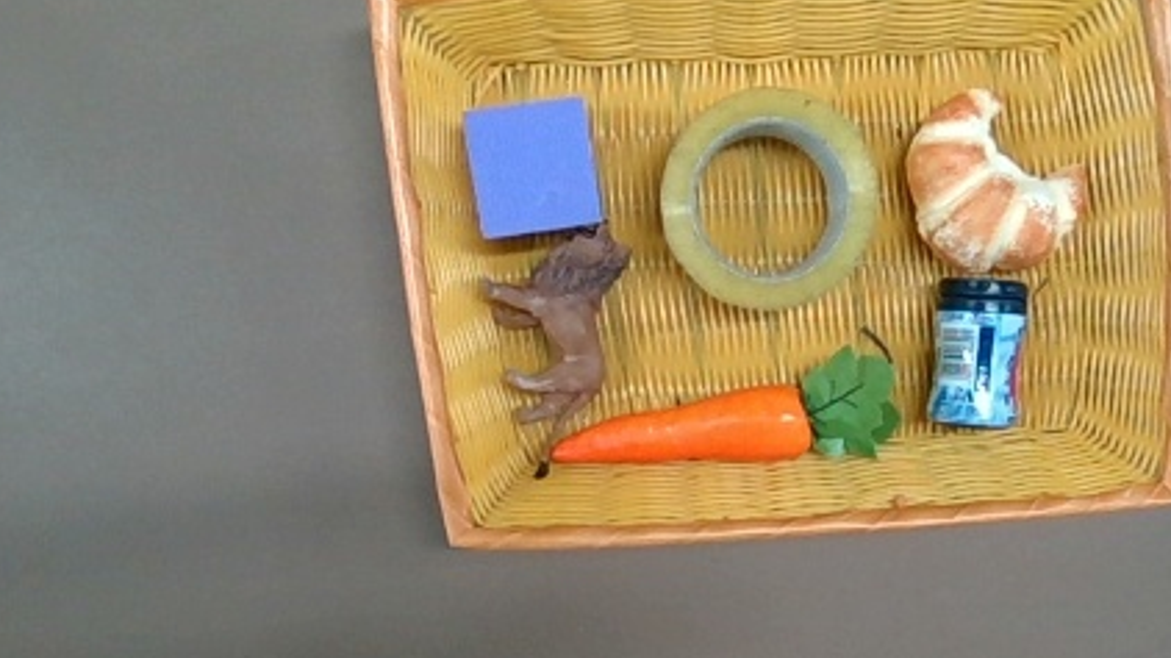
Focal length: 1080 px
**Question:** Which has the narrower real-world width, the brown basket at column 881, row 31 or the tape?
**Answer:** the tape

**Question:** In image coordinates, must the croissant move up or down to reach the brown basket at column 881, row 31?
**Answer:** up

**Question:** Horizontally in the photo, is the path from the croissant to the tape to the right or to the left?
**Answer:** left

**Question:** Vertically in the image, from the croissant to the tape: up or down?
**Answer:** up

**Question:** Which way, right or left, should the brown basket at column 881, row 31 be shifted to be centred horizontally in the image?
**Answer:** left

